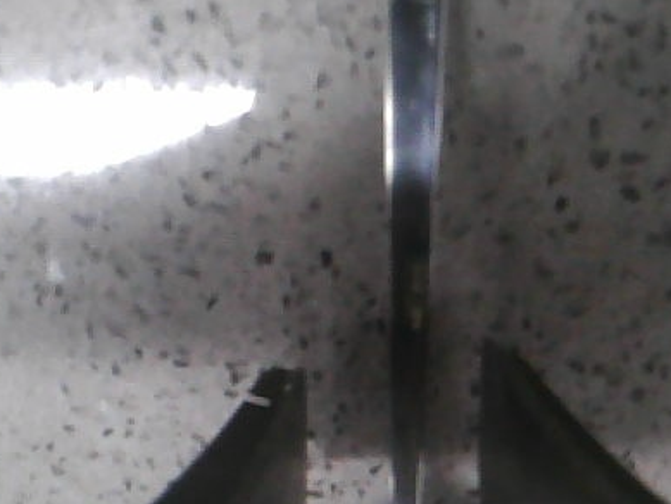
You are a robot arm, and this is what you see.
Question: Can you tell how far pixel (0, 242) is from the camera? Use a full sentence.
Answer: The scene depth at pixel (0, 242) is 124 mm.

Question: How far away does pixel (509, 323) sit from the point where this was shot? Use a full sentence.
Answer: Measured from the camera, pixel (509, 323) is 128 mm away.

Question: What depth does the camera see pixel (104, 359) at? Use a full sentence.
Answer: The z-distance from the camera to pixel (104, 359) is 131 mm.

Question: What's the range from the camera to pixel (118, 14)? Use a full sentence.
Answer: The distance between the lens and pixel (118, 14) is 112 mm.

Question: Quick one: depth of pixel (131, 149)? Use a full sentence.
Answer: From the lens, pixel (131, 149) is about 118 mm away.

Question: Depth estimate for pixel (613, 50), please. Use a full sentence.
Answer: The range from the camera to pixel (613, 50) is 112 mm.

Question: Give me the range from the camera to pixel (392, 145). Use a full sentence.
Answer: The camera is separated from pixel (392, 145) by 117 mm.

